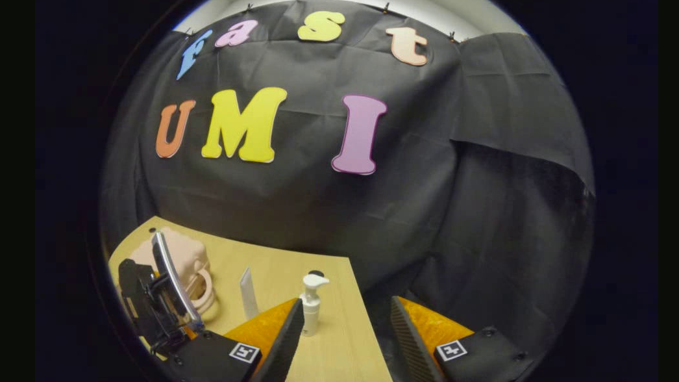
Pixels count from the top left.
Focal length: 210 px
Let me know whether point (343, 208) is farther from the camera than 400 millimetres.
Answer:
Yes
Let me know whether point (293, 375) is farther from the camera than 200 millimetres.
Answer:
Yes
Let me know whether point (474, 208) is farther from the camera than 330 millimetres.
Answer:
Yes
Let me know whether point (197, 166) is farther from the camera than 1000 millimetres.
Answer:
No
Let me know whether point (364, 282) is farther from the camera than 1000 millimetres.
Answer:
No
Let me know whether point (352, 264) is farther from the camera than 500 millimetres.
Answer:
Yes
